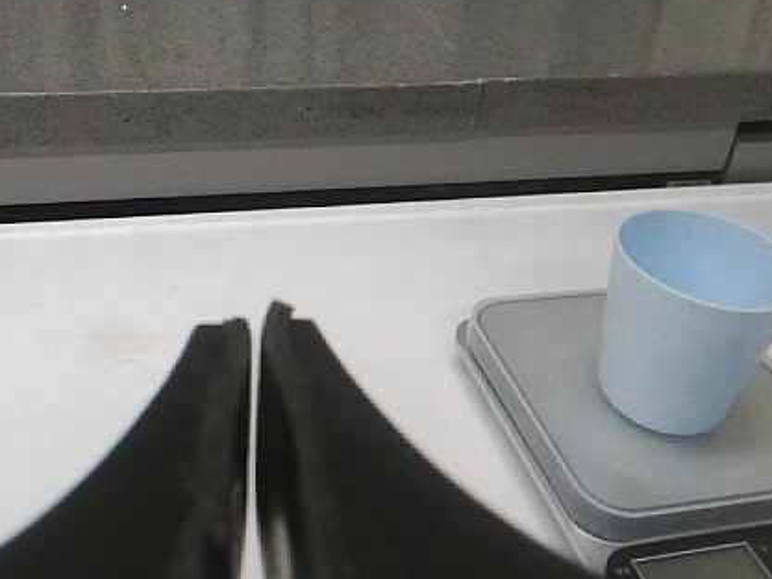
Looking at a transparency of this image from the side where it reads correctly, is the cup to the right or left? Format: JSON
Answer: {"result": "right"}
Does a rightward nudge carry the cup toward the centre or away from the centre of the image? Format: JSON
Answer: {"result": "away from the centre"}
